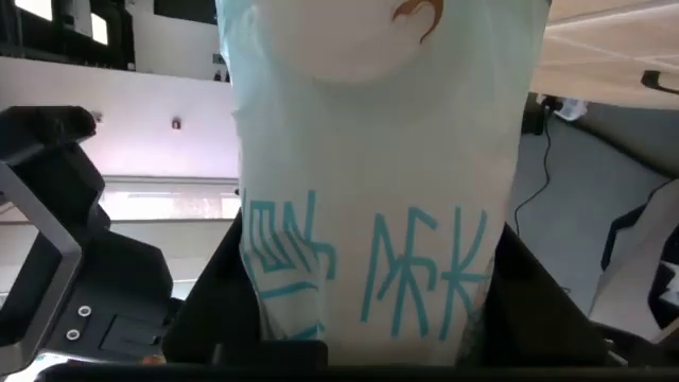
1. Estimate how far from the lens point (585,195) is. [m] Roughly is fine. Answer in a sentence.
Point (585,195) sits 1.13 m from the camera.
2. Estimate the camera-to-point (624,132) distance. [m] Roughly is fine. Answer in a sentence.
The estimated depth of point (624,132) from the camera is 1.02 m.
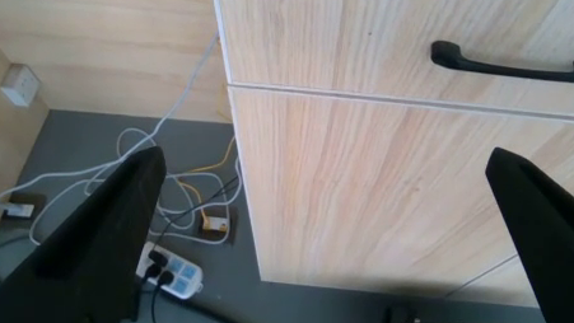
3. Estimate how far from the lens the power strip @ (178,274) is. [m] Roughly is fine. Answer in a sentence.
The power strip @ (178,274) sits 0.99 m from the camera.
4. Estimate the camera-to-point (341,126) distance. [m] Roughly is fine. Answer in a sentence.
The estimated depth of point (341,126) from the camera is 0.40 m.
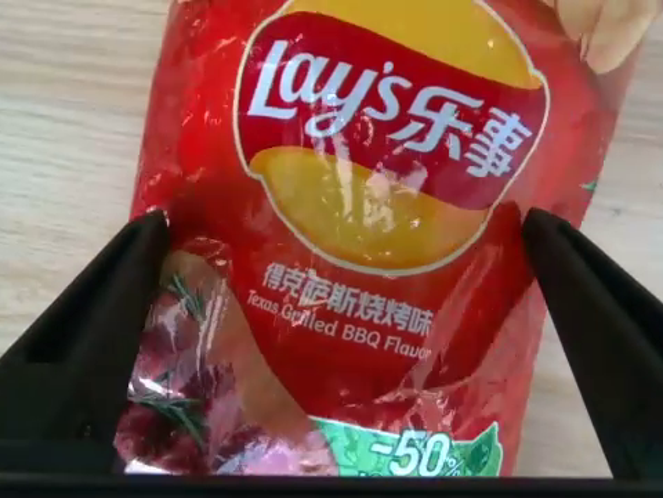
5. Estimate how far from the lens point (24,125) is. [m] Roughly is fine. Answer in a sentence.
Point (24,125) sits 0.19 m from the camera.
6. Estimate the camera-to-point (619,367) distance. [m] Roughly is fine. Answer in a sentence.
The estimated depth of point (619,367) from the camera is 0.08 m.
